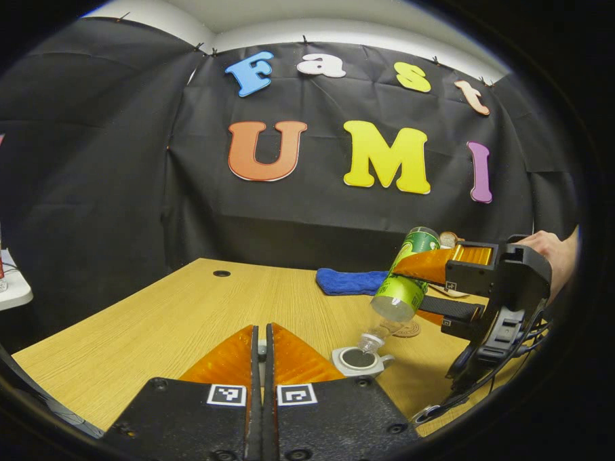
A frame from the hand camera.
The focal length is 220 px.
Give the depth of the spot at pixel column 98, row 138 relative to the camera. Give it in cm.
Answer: ~38 cm.
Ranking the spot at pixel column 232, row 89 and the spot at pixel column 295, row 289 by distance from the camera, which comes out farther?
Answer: The spot at pixel column 232, row 89.
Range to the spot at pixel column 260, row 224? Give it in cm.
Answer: ~72 cm.
